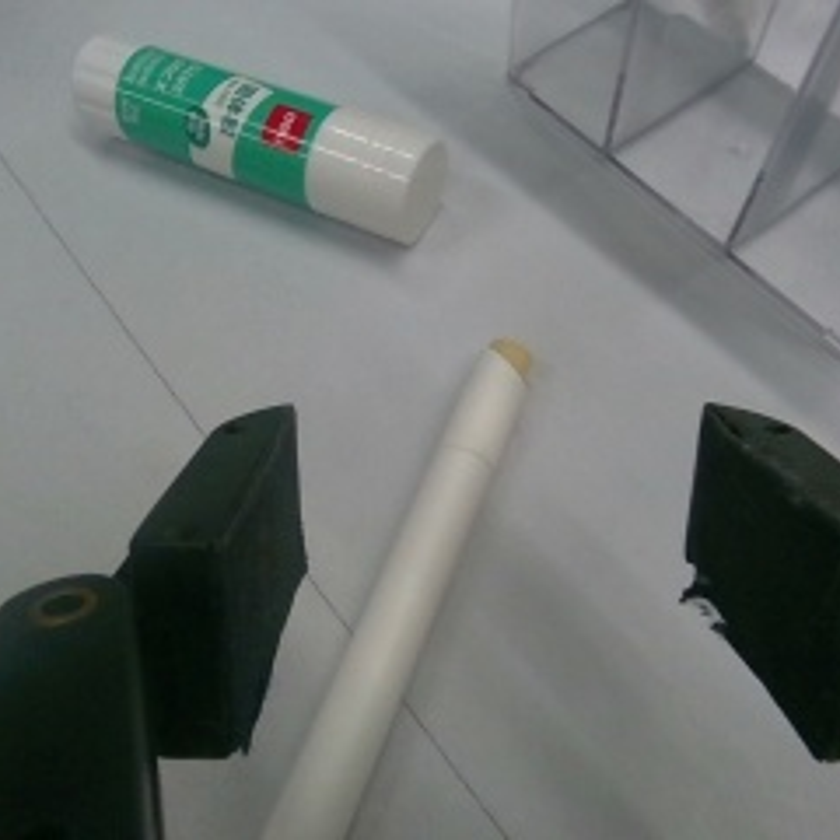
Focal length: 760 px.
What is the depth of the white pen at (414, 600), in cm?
13.6
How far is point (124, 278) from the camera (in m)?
0.19
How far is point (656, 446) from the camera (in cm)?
16.2
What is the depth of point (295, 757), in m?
0.14
